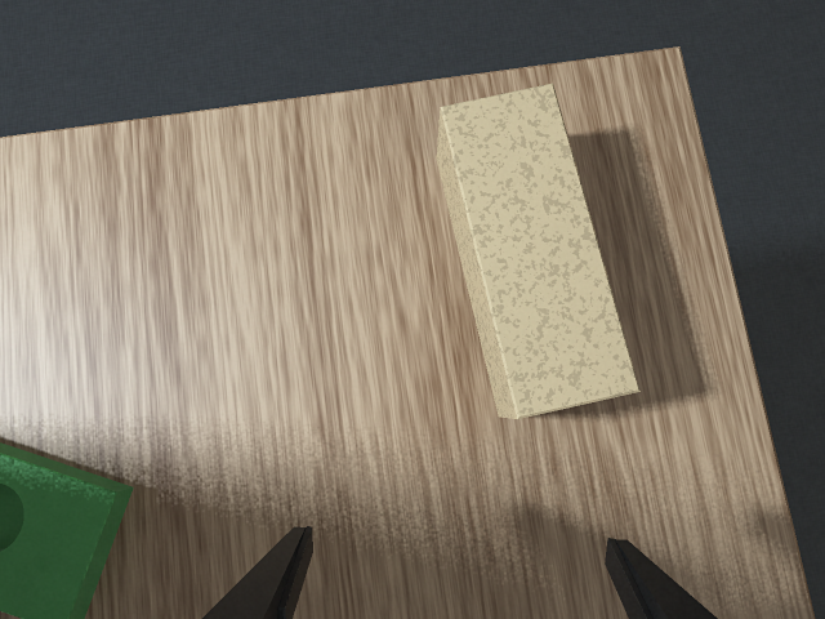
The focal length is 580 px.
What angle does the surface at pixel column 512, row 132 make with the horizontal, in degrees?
Approximately 0°.

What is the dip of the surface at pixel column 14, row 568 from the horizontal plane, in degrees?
Approximately 0°.

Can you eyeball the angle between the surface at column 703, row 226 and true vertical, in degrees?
Approximately 90°.

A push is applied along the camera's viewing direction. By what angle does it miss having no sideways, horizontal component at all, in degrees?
Approximately 9°.

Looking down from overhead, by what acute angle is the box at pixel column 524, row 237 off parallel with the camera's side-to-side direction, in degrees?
Approximately 78°.

